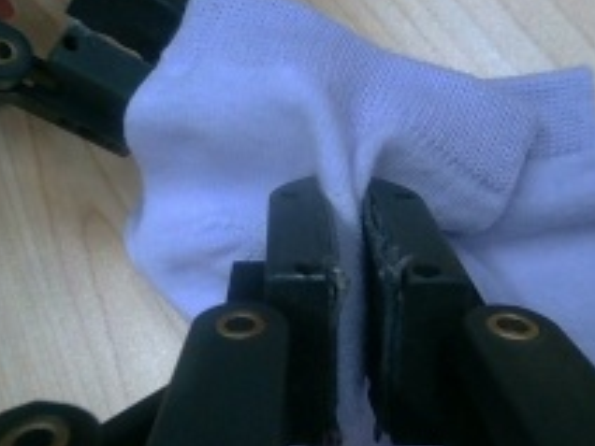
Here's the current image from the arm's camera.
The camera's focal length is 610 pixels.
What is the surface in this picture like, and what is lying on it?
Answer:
A soft lavender-blue knitted item, which looks like a sock, is lying on a light wood-grain surface.
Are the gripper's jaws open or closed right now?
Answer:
Nearly closed, with a narrow gap
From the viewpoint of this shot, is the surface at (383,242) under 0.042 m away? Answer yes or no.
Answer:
No.
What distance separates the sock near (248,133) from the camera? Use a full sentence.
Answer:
In camera coordinates, the sock near (248,133) has a depth of 0.094 m.
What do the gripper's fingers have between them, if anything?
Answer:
A pinched fold of bluish-purple fabric
